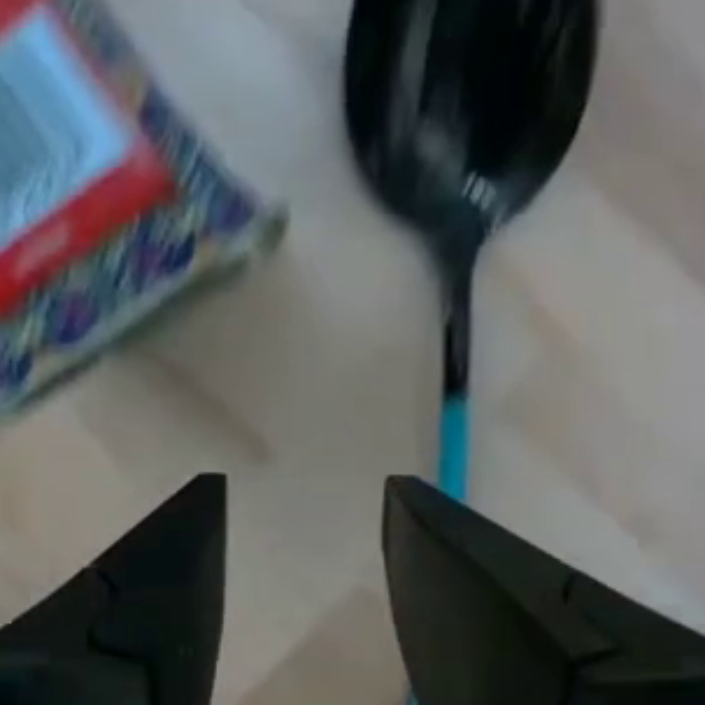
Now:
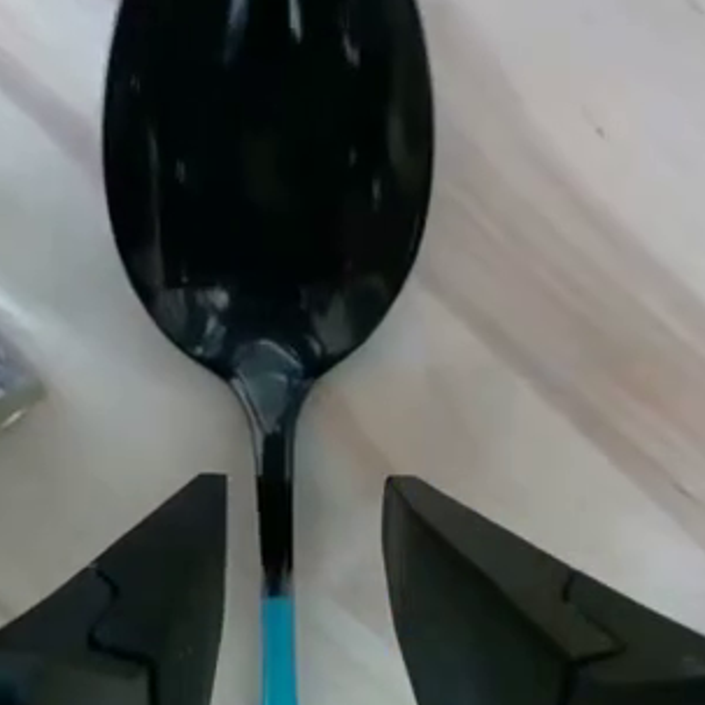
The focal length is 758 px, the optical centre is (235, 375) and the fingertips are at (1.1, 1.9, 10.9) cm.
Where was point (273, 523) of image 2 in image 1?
[456, 347]
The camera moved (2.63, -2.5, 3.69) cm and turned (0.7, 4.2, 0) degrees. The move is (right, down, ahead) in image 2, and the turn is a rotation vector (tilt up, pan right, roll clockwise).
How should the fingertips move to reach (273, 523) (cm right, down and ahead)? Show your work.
In image 1: (456, 347)
Lens distortion: small
Without the rotation = (456, 347) rotated by (-0.7, -4.2, 0) degrees = (397, 357)
Shift in y = 357 - 523 = -166 px
Pixels from centre = 357 - 375 = -18 px
Depth = (focal length * move down - pixels from centre * move ahead) / shift = (758 * (-2.5) - (-18) * 3.69) / (-166) = (-1895 - (-66.42)) / (-166) = -1828.58 / (-166) = 11.0 cm
Right of the camera = (x - centre x) * depth / focal length = (273 - 235) * 11.0 / 758 = 0.6 cm
Down from the camera = (y - centre y) * depth / focal length = (523 - 375) * 11.0 / 758 = 2.1 cm
From the fingertips = (right, down, depth) - fingertips = (0.6, 2.1, 11.0) - (1.1, 1.9, 10.9) = (-0.5, 0.2, 0.1) cm
Would closing now pinch that exact spot? yes
